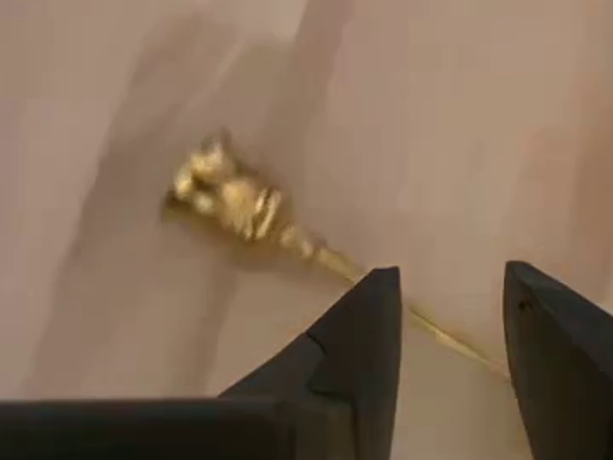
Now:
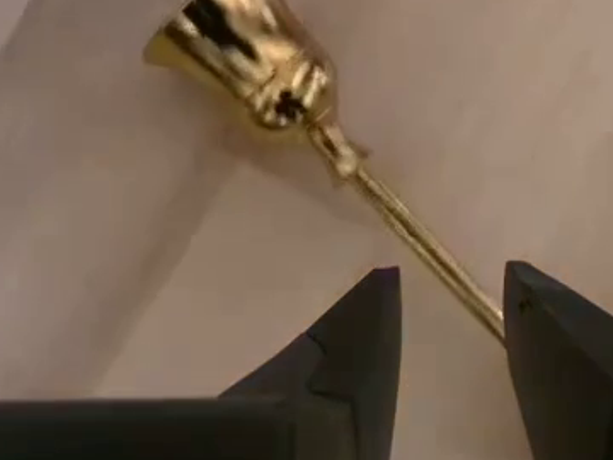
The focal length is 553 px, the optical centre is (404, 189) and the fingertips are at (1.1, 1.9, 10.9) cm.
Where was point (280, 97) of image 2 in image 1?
[252, 219]
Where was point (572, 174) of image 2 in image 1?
[501, 212]
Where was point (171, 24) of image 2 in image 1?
[170, 194]
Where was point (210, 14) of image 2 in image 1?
[193, 180]
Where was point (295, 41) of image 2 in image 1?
[254, 177]
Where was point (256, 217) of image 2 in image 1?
[263, 309]
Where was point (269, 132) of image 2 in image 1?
[256, 246]
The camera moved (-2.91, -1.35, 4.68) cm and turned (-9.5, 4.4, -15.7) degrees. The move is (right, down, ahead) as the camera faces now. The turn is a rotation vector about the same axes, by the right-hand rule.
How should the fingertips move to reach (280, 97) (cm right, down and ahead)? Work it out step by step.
In image 1: (252, 219)
Lens distortion: small
Without the rotation = (252, 219) rotated by (9.5, -4.4, 15.7) degrees = (214, 78)
Disparity in x = 214 − 280 = -66 px
Pixels from centre = 214 − 404 = -190 px
Depth = (focal length × move right − pixels from centre × move ahead) / disparity = (553 × (-2.91) − (-190) × 4.68) / (-66) = (-1609.23 − (-889.2)) / (-66) = -720.03 / (-66) = 10.9 cm
Right of the camera = (x − centre x) × depth / focal length = (280 − 404) × 10.9 / 553 = -2.4 cm
Down from the camera = (y − centre y) × depth / focal length = (97 − 189) × 10.9 / 553 = -1.8 cm
Offset = (right, down, depth) − fingertips = (-2.4, -1.8, 10.9) − (1.1, 1.9, 10.9) = (-3.5, -3.7, 0.0) cm
Between the fingers? no
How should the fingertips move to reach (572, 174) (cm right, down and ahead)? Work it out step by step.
In image 1: (501, 212)
Lens distortion: small
Without the rotation = (501, 212) rotated by (9.5, -4.4, 15.7) degrees = (461, 141)
Disparity in x = 461 − 572 = -111 px
Pixels from centre = 461 − 404 = 57 px
Depth = (focal length × move right − pixels from centre × move ahead) / disparity = (553 × (-2.91) − 57 × 4.68) / (-111) = (-1609.23 − 266.76) / (-111) = -1875.99 / (-111) = 16.9 cm
Right of the camera = (x − centre x) × depth / focal length = (572 − 404) × 16.9 / 553 = 5.1 cm
Down from the camera = (y − centre y) × depth / focal length = (174 − 189) × 16.9 / 553 = -0.5 cm
Offset = (right, down, depth) − fingertips = (5.1, -0.5, 16.9) − (1.1, 1.9, 10.9) = (4.0, -2.4, 6.0) cm
Between the fingers? no
